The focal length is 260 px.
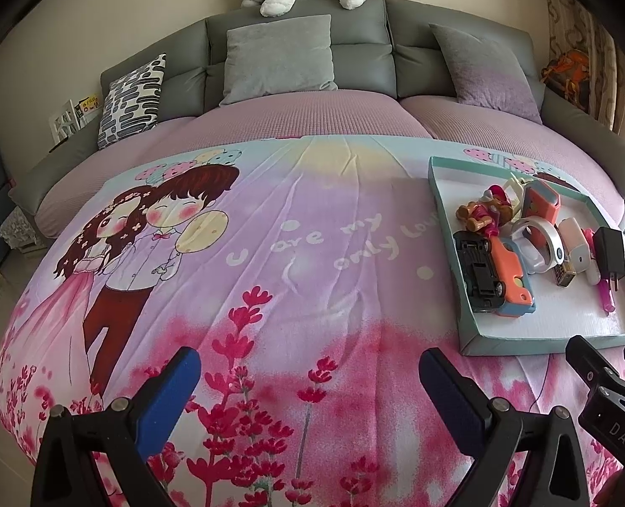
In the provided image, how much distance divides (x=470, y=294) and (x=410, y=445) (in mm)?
104

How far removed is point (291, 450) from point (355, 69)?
40.99 inches

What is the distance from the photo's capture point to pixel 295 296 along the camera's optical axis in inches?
7.50

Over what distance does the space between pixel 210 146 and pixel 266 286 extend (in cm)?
42.4

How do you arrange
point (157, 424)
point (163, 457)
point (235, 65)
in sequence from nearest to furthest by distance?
point (157, 424) → point (163, 457) → point (235, 65)

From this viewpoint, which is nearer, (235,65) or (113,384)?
(113,384)

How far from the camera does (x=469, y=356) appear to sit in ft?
0.459

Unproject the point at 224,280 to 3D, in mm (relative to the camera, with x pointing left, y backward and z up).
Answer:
(73, -208, -22)

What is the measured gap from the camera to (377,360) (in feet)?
0.489

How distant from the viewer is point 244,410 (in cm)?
13.0

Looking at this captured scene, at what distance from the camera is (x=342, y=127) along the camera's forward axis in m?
0.469

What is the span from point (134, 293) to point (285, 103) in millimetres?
624

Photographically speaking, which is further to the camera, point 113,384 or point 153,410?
point 113,384

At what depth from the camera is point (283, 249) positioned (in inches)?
8.94

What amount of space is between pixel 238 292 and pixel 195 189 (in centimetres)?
19.7

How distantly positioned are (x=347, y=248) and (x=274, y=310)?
0.274 ft

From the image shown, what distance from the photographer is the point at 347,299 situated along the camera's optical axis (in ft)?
0.607

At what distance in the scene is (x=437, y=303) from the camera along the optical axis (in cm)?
17.3

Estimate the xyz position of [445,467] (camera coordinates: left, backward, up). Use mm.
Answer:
(-75, -91, -116)

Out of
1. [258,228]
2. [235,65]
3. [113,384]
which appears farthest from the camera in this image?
[235,65]

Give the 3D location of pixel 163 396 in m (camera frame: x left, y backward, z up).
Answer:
(0.051, -0.068, -0.048)

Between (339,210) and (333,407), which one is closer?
(333,407)

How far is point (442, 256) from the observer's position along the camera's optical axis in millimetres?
204
